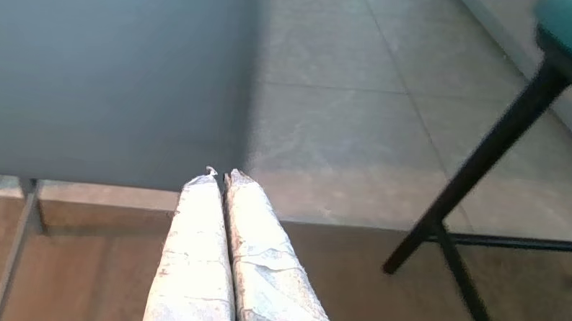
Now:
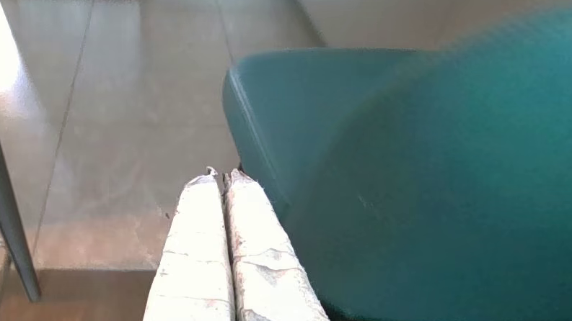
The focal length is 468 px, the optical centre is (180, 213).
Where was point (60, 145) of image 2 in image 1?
hidden
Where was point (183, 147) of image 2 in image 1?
[343, 110]
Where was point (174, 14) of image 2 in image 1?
out of view
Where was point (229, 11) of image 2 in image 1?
out of view
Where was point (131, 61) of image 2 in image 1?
[275, 27]
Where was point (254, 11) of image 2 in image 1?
out of view
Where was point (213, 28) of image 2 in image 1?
out of view
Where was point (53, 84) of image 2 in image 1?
hidden
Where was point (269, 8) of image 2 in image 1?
out of view
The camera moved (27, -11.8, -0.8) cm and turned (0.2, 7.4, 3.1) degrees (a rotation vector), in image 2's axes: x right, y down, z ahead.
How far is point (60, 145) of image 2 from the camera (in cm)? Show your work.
Match in image 1: hidden, so can't triangulate
Depth by eye: about 137.5 cm
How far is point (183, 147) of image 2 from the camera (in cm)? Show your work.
Match in image 1: (343, 110)
Lens distortion: small
Corrected for the turn = (343, 110) rotated by (-0.2, -7.4, -3.1) degrees = (272, 108)
Disparity in x = 272 - 183 = 89 px
Pixels from centre = 272 - 180 = 92 px
Depth = (focal length * move right - pixels from centre * move ahead) / disparity = (468 * 27 - 92 * (-0.8)) / 89 = (12636 - (-73.6)) / 89 = 12709.6 / 89 = 142.8 cm
